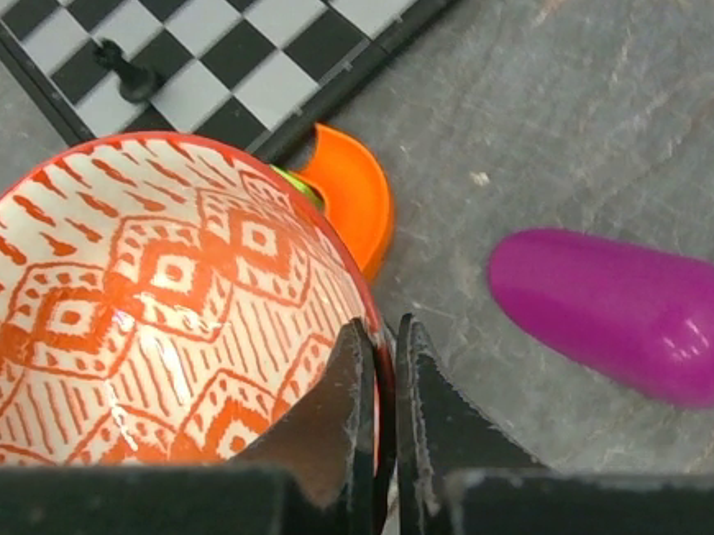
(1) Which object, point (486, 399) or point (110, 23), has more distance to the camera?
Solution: Point (110, 23)
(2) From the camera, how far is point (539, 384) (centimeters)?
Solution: 31.1 cm
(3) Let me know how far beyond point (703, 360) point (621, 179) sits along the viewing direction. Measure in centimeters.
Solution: 6.5 cm
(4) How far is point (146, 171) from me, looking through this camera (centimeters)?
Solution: 16.4 cm
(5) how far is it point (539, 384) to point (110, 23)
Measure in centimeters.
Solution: 32.3 cm
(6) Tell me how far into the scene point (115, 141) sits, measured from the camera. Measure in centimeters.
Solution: 15.6 cm
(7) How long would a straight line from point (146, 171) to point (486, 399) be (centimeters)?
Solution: 20.2 cm
